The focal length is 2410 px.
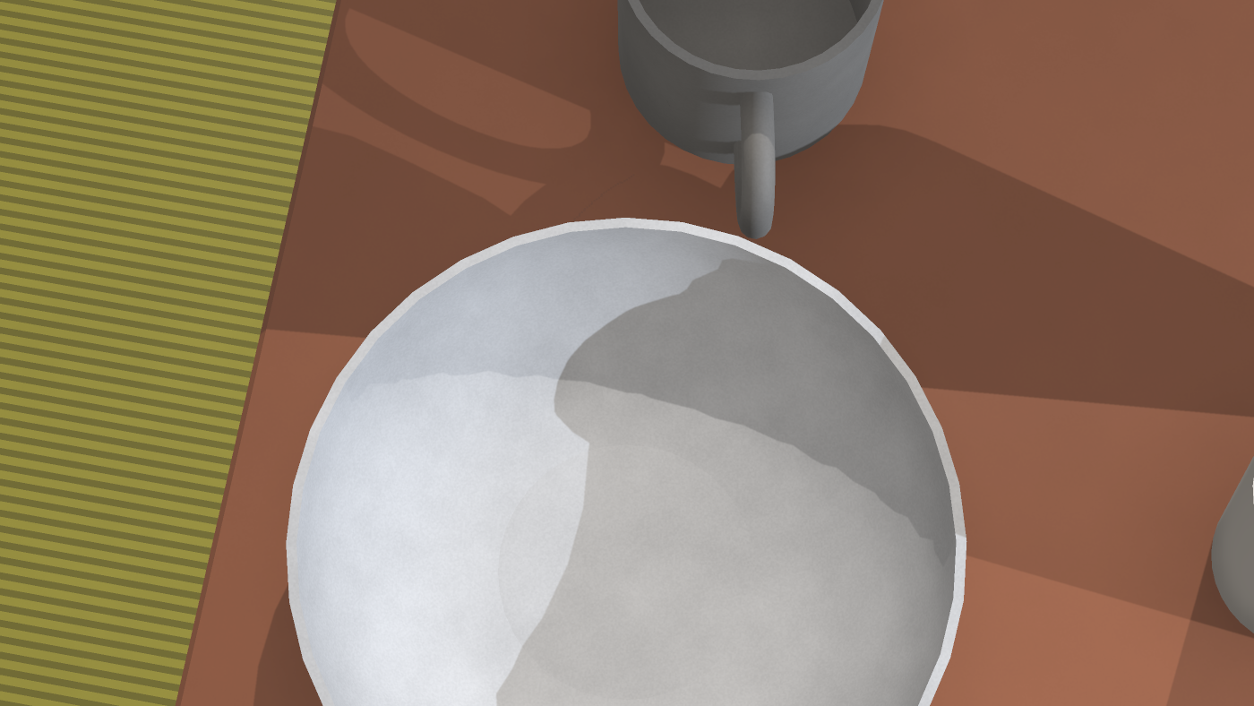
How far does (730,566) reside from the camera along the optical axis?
74.0cm

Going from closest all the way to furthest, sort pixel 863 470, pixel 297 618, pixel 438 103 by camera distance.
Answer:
pixel 297 618 < pixel 863 470 < pixel 438 103

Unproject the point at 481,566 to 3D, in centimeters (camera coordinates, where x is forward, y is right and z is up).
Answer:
(74.0, -4.5, -6.6)

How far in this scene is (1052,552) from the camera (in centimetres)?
74.5

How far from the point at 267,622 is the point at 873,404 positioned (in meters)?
0.197

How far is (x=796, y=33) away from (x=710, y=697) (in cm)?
21.7

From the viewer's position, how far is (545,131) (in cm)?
78.0

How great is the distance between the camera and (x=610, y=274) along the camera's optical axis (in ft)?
2.413

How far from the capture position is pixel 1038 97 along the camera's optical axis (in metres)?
0.783

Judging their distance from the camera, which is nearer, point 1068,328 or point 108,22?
point 1068,328

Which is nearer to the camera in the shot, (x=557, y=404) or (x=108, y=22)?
(x=557, y=404)

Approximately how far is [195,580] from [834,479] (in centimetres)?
89.8

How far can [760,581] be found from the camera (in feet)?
2.425

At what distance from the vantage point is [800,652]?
0.730 m

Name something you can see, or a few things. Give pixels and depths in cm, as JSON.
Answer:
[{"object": "bowl", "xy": [626, 488], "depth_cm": 74.7}]

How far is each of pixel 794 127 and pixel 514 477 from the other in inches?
5.49

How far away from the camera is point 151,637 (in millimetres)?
1551

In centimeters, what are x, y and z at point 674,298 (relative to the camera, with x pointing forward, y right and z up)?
(74.0, 1.4, 1.7)
